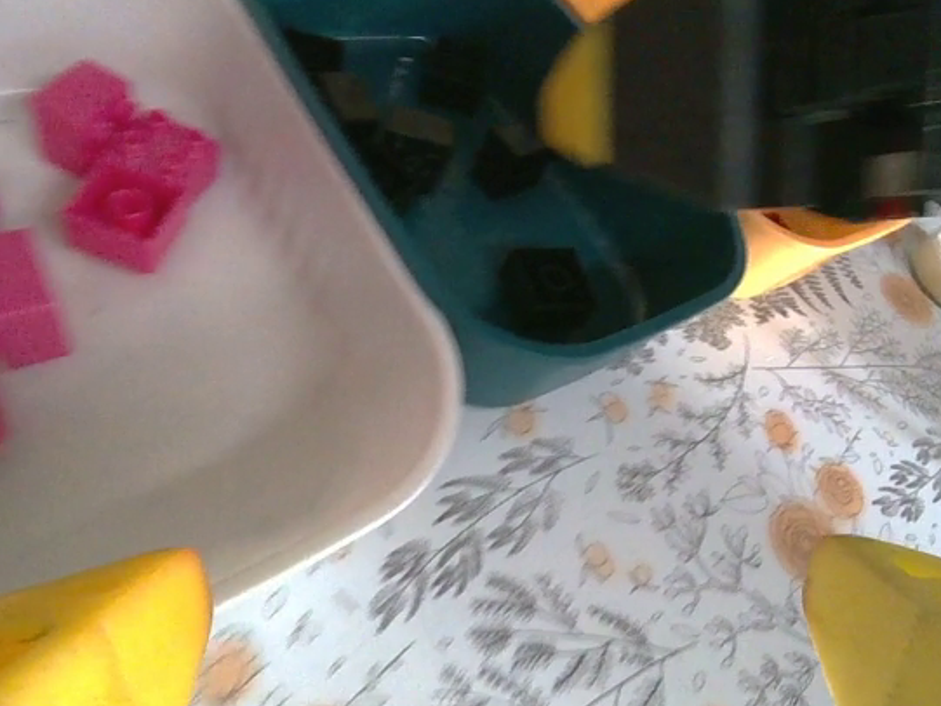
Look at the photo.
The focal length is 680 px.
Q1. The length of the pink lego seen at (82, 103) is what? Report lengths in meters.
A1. 0.041 meters

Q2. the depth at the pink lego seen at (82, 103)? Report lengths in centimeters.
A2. 24.7 centimeters

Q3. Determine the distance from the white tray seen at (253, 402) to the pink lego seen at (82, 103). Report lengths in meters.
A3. 0.127 meters

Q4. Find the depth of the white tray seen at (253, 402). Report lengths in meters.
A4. 0.243 meters

